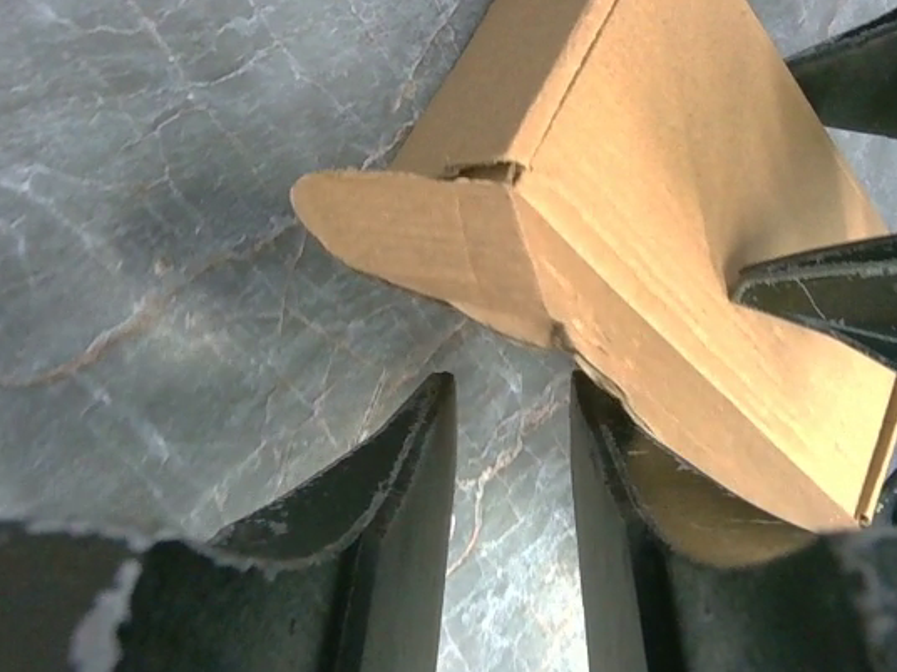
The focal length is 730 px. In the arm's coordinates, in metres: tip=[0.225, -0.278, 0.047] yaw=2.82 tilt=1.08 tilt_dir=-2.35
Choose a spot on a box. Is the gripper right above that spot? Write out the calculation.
Box: at (638, 147)
Going straight down, the gripper lands at: (410, 379)
Offset right in the picture: about 0.024 m
Offset up in the picture: about 0.050 m
Picture right, in the arm's axes = (cos(yaw), sin(yaw)) = (cos(2.82), sin(2.82)) = (-0.949, 0.316)
Picture up, in the arm's axes = (-sin(yaw), cos(yaw)) = (-0.316, -0.949)
Move = offset right * picture right + offset up * picture up = 0.024 * (-0.949, 0.316) + 0.050 * (-0.316, -0.949) = (-0.039, -0.040) m
Goal = tip + move = (0.225, -0.278) + (-0.039, -0.040) = (0.186, -0.318) m
Length of the move = sqrt((-0.039)^2 + (-0.040)^2) = 0.056 m
Lined up (within 0.02 m)? 0.056 >= 0.02, so no
